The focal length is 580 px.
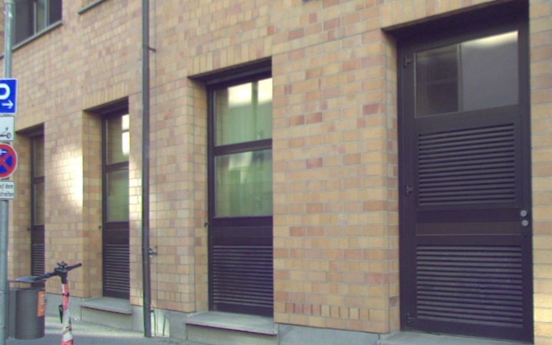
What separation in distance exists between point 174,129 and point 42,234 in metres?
4.33

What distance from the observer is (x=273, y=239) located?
7.34 meters

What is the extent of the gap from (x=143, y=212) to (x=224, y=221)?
139 centimetres

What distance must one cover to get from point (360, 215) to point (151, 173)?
11.7ft

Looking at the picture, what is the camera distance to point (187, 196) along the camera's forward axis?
25.8 feet

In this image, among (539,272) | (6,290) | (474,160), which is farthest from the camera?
(6,290)

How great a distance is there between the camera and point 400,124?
6253 millimetres

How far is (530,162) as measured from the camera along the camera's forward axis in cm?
535

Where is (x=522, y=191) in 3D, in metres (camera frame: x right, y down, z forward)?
(2.36, 0.18, 5.40)

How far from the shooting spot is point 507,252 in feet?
17.9

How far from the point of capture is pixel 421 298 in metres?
5.93

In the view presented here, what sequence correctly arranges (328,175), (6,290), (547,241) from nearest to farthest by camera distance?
(547,241) < (328,175) < (6,290)

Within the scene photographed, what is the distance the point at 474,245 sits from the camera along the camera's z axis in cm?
568

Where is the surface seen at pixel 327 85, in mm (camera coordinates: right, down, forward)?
(579, -935, 6474)

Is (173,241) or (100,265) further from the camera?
(100,265)

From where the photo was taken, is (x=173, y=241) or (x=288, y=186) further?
(x=173, y=241)

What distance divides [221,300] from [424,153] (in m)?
3.44

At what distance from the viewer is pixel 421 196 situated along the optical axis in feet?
19.8

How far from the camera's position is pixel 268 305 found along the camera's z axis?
7232mm

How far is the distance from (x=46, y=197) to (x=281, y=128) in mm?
5967

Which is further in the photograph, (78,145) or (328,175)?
(78,145)

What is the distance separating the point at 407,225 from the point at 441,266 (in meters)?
0.56

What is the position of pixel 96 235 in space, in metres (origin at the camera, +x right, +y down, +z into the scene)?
(-3.08, 1.06, 10.07)
